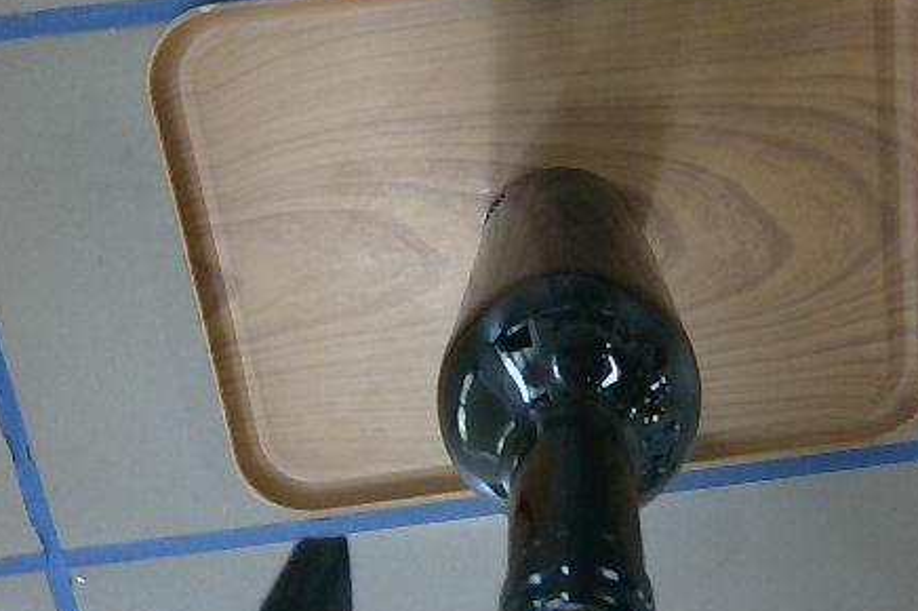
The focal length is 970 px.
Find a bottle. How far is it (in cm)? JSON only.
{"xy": [567, 378], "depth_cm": 24.3}
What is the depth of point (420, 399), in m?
0.444
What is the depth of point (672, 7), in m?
0.402
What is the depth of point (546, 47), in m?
0.405
